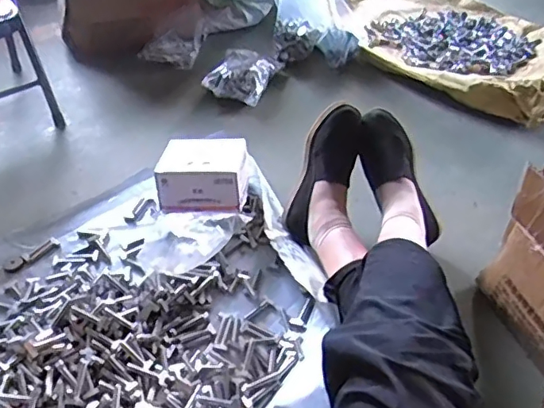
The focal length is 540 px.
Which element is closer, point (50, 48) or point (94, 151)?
point (94, 151)

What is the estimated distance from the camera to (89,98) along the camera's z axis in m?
1.31

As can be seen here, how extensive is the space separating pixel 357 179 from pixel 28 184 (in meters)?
0.66

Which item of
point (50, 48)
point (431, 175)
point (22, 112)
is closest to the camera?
point (431, 175)

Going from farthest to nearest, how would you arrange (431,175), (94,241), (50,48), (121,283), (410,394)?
(50,48), (431,175), (94,241), (121,283), (410,394)

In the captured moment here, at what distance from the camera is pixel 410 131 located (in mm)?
1233

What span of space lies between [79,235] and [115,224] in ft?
0.22

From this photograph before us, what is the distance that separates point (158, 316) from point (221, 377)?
0.14 meters

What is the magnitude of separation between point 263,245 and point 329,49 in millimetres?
672

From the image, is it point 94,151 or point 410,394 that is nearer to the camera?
point 410,394

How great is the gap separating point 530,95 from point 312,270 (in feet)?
2.23

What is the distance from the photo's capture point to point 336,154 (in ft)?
2.99

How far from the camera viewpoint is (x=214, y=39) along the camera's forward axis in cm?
159.5

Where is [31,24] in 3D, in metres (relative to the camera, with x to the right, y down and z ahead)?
(-0.741, -0.553, 1.625)

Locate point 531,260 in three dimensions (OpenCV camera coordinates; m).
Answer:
(0.357, 0.077, 0.766)

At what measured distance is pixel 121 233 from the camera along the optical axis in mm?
977

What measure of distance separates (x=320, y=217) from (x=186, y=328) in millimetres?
270

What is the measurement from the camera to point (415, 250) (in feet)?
2.50

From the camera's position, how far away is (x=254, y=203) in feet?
3.35

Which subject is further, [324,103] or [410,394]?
[324,103]

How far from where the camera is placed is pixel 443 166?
1105mm

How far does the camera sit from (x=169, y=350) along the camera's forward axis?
0.80 metres

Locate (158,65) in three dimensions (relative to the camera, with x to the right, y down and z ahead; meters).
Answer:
(-0.301, -0.367, 1.415)
